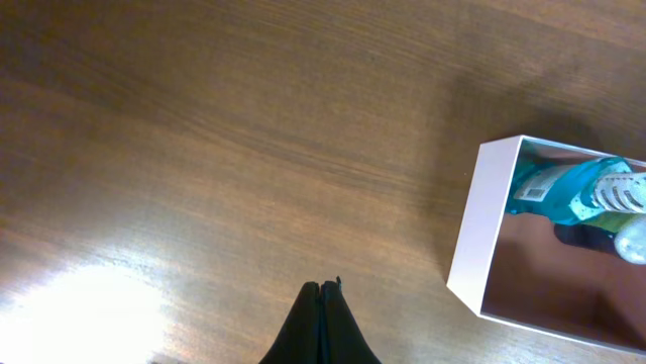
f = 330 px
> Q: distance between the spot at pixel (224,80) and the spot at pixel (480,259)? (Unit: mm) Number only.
378
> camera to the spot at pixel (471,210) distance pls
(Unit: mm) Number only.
394
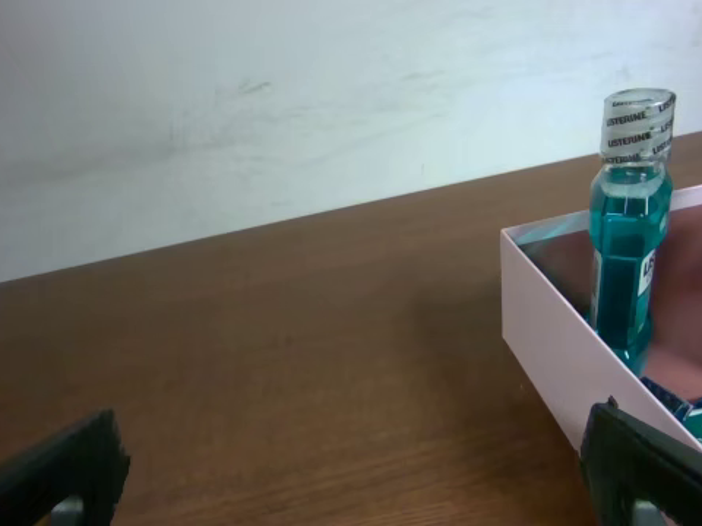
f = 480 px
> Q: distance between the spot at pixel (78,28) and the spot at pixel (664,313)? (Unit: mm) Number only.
627
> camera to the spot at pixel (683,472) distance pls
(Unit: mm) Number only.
66
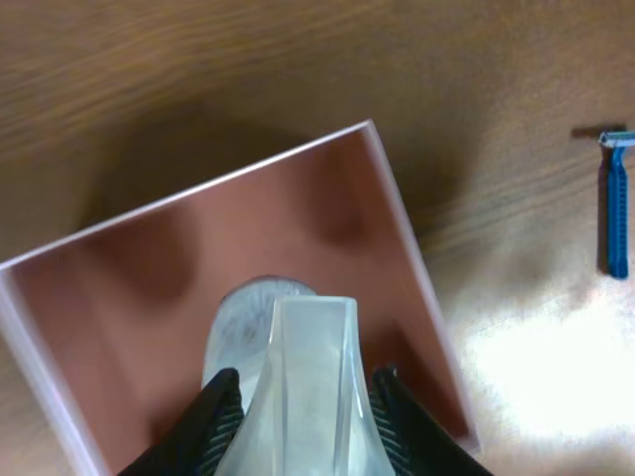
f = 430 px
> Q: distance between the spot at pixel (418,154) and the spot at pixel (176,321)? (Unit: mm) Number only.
209
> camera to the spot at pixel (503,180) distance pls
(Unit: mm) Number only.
325
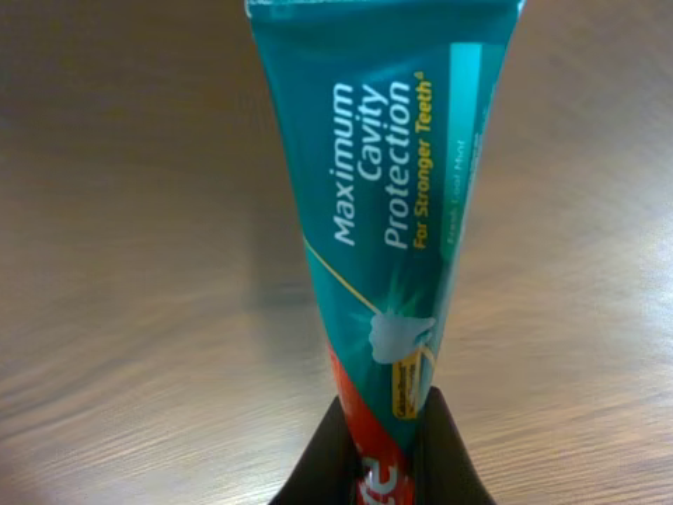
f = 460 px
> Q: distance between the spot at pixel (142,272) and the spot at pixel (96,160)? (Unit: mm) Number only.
40
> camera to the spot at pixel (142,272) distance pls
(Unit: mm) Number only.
163
